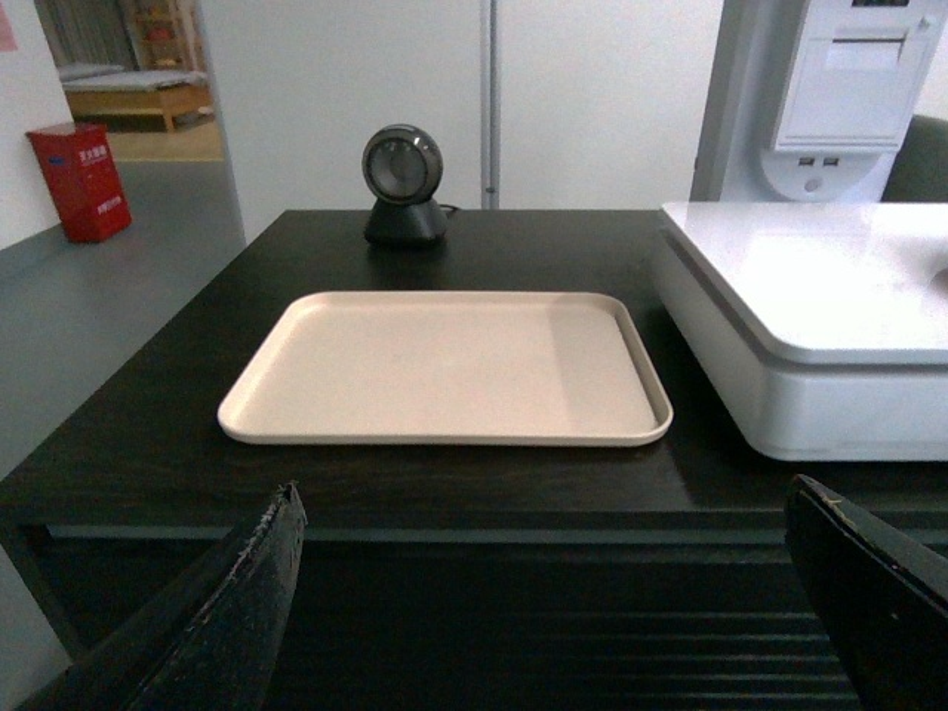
In this picture, the beige tray is left of the gripper or right?
left

How far does the TCP still need to travel forward to reach the level of the beige tray? Roughly is fine. Spell it out.
thirteen inches

